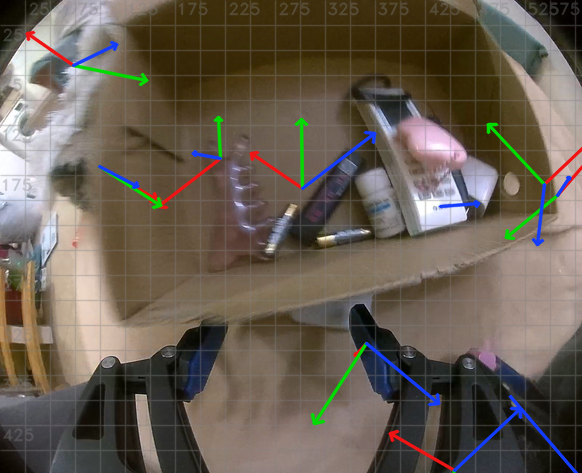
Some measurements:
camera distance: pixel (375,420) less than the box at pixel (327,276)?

No

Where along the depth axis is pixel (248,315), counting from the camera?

About 6.9 cm

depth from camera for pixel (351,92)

About 15.6 cm

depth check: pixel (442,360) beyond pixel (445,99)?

No

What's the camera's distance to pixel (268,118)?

About 15.9 cm

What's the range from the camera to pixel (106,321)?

About 15.8 cm

